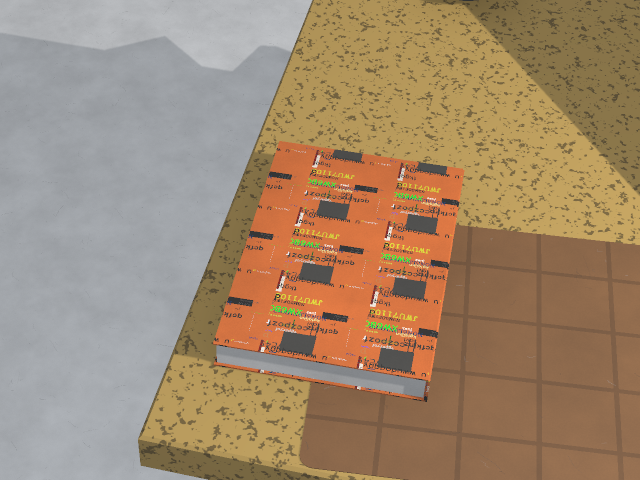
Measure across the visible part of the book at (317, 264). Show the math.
Real span: about 12.7 cm
Endpoints: (243, 252), (445, 285)
Span in pixels = sqrt((445 - 243)^2 + (285 - 252)^2) = 205 px
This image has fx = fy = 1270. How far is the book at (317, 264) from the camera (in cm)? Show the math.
Depth = focal length * real span / span in pixels = 1270 * 12.7 / 205 = 78.7 cm
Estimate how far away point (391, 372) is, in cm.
72.8
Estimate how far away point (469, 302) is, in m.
0.796
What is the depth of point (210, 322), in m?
0.777
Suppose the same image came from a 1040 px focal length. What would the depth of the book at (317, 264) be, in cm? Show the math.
Depth = focal length * real span / span in pixels = 1040 * 12.7 / 205 = 64.4 cm
